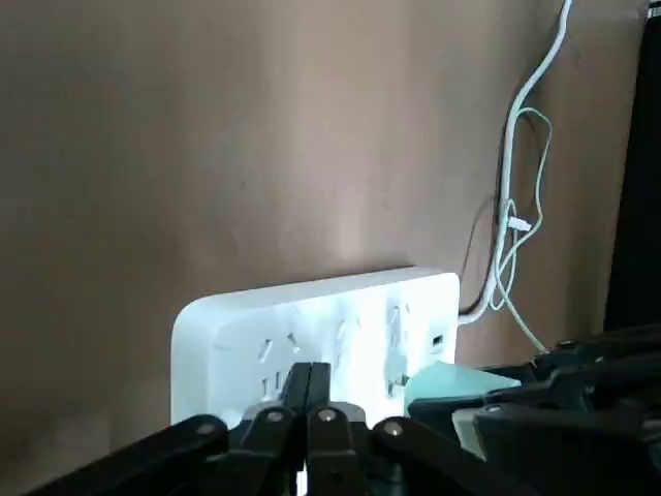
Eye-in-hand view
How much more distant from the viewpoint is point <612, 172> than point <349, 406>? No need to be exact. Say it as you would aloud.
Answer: Seventy centimetres
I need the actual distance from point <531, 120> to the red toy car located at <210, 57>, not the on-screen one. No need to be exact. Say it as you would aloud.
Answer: Not in frame
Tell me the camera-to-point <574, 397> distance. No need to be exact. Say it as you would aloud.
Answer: Fifteen centimetres
